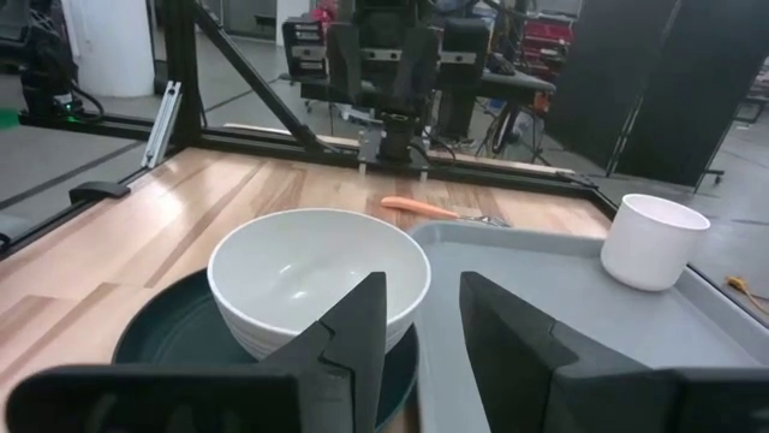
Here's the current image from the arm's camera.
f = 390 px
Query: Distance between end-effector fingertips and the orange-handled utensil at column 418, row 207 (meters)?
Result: That's about 0.448 meters.
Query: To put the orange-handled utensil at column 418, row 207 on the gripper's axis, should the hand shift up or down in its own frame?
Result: The gripper should go down.
